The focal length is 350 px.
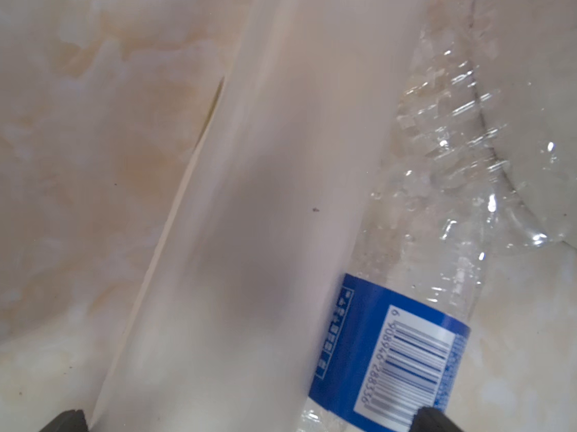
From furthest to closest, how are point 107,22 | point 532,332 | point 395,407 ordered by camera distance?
point 532,332 > point 107,22 > point 395,407

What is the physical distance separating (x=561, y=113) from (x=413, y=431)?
0.524 feet

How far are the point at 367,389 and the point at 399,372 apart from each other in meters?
0.01

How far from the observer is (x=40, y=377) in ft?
0.38

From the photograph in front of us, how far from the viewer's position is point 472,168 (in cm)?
20.6

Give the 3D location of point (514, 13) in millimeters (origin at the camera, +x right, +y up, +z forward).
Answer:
(113, 95, 195)

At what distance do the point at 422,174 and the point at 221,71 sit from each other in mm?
114

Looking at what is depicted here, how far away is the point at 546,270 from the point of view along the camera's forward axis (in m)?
0.22

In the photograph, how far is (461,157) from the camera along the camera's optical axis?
0.666ft

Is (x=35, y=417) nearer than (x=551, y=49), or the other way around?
(x=35, y=417)

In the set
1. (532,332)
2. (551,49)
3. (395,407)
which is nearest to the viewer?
(395,407)

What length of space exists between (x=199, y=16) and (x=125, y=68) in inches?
1.58

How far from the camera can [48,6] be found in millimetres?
130

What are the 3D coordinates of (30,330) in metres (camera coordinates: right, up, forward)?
(-0.098, -0.041, 0.117)

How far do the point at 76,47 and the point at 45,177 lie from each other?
5.1cm

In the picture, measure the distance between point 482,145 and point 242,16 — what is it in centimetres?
14.6

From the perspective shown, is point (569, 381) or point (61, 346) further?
point (569, 381)

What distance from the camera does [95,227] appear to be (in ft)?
0.42

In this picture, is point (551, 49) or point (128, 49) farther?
point (551, 49)

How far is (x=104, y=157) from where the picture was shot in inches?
5.23

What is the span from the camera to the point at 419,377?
0.371 feet

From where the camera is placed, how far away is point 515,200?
0.22m

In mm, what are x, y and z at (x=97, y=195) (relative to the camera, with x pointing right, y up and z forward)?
(-77, 8, 131)
